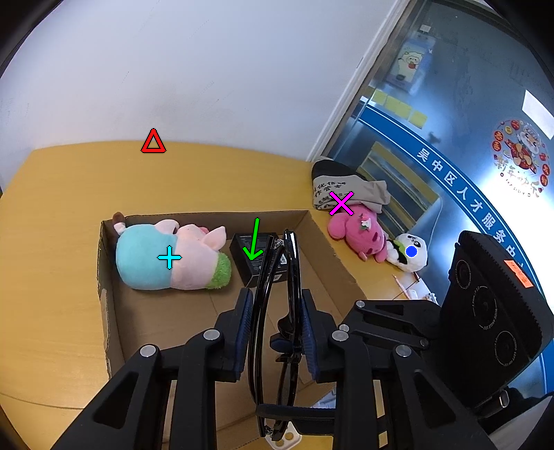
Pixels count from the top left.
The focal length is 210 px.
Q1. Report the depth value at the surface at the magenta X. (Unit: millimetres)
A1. 711

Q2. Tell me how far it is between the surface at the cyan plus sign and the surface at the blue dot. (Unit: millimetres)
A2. 750

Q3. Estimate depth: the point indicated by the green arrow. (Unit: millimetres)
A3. 391

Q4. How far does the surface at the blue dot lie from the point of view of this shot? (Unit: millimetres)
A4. 658

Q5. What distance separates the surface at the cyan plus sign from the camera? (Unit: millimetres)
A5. 276

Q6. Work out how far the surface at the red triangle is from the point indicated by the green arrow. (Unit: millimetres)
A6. 635

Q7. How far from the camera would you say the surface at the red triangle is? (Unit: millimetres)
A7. 647

